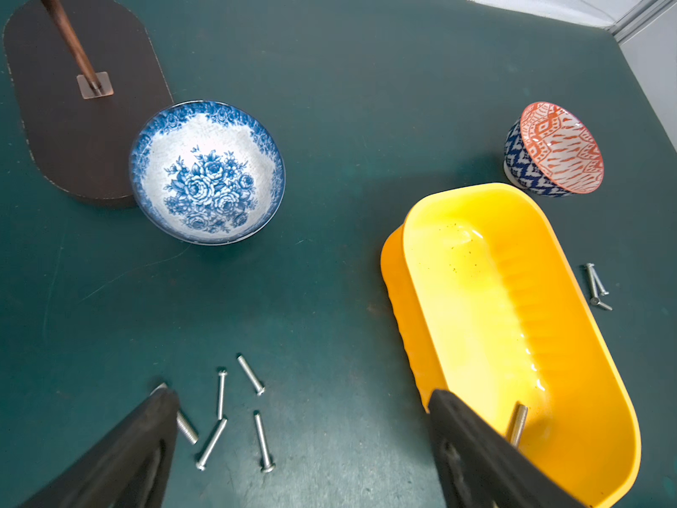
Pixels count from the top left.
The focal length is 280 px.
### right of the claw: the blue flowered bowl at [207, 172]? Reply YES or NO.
NO.

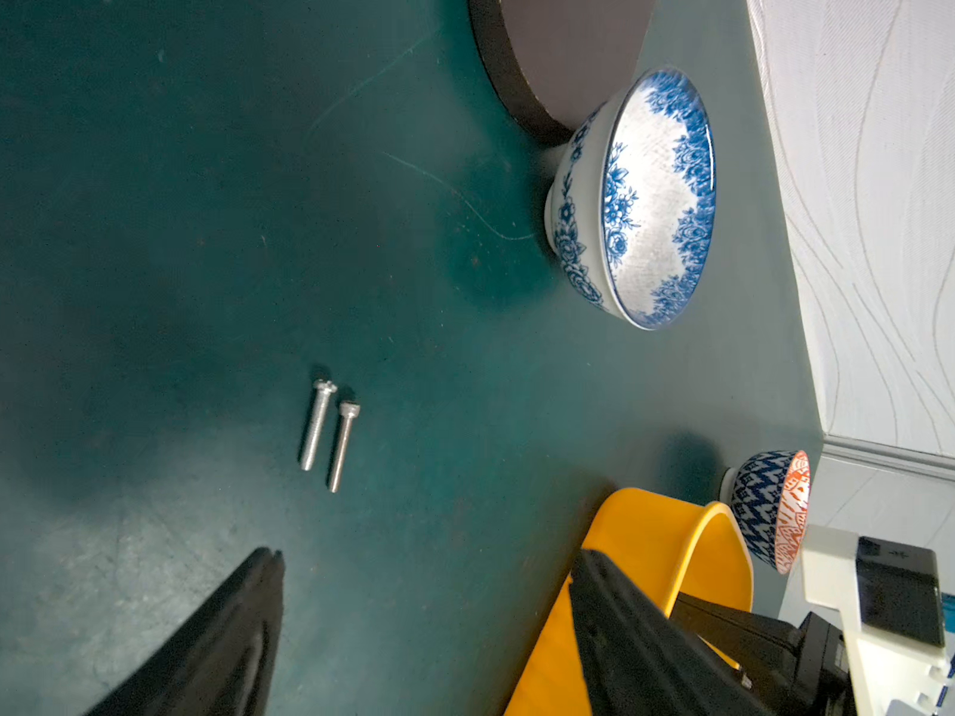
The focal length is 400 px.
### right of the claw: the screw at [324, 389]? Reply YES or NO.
NO.

